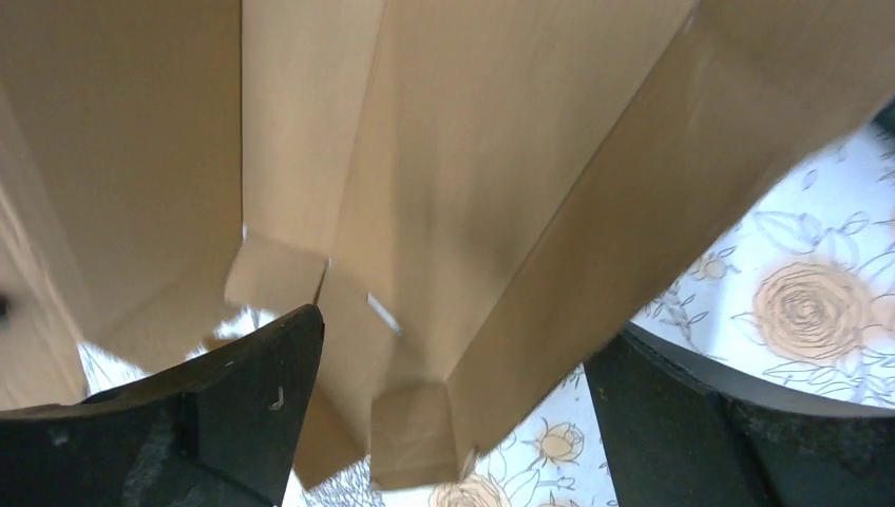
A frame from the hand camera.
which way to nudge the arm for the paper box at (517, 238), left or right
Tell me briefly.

To line up with the paper box at (517, 238), the gripper must shift right.

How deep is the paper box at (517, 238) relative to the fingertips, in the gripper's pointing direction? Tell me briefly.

The approach depth from the fingertips to the paper box at (517, 238) is about 0.9 inches.

